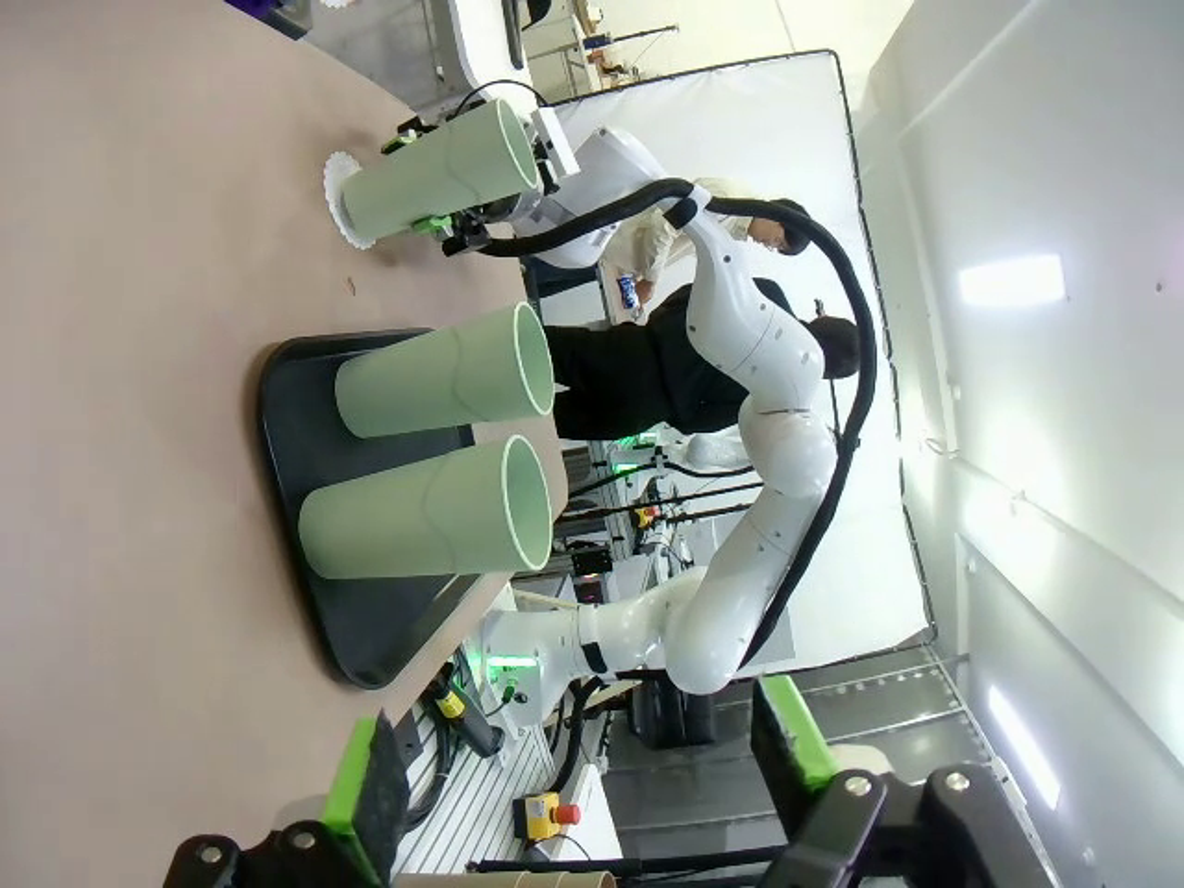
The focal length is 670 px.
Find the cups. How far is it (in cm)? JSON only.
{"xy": [435, 370], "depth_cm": 46.0}
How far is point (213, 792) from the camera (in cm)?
29.3
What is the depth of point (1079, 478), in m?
2.39
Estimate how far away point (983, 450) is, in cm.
320.6
